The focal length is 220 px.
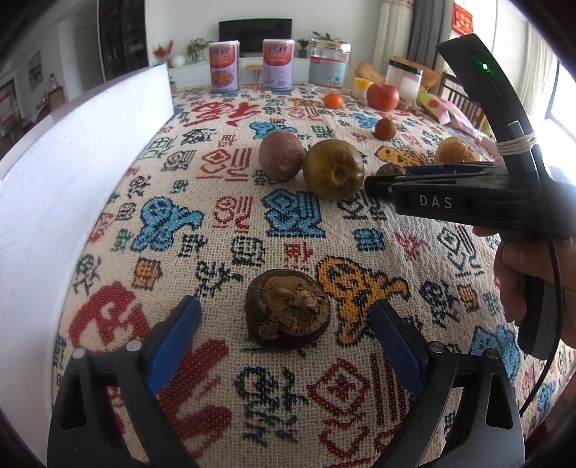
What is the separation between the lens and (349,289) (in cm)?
12.8

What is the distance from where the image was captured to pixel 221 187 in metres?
0.18

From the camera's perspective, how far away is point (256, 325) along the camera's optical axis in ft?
0.32

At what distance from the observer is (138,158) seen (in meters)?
0.22

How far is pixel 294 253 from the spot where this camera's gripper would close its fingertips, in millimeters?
29

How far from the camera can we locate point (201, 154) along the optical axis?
0.712ft

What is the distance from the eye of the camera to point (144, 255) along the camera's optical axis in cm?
13.5

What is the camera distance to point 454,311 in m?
0.12

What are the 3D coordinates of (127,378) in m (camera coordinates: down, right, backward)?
(0.045, -0.050, -0.047)

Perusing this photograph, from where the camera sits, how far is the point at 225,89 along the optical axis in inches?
15.27

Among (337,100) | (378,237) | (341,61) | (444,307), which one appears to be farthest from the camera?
(341,61)

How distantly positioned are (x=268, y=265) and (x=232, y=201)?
6.6 cm

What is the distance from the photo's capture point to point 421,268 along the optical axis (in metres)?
0.14

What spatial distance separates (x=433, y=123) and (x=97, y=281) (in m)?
0.63

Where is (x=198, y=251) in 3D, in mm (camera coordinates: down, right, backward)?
(9, -58, -140)

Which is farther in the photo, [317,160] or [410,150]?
[410,150]

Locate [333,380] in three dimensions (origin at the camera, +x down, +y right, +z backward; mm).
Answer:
(72, 24, -94)

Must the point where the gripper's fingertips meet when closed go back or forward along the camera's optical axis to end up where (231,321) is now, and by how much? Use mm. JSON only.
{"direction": "back", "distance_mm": 18}

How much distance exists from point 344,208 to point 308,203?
2.9 cm

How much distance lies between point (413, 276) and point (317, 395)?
3.90 inches

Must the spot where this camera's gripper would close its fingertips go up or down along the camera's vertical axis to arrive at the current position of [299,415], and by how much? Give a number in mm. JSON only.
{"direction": "down", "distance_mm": 51}

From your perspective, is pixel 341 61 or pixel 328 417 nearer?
pixel 328 417

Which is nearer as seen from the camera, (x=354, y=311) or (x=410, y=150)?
(x=354, y=311)

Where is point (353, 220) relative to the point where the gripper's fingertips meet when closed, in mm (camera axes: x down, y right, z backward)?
(-48, 52, -33)

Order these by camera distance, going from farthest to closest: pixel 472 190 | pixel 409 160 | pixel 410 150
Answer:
pixel 410 150 → pixel 409 160 → pixel 472 190

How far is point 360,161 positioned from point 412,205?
0.193ft

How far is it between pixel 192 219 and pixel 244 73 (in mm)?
2757
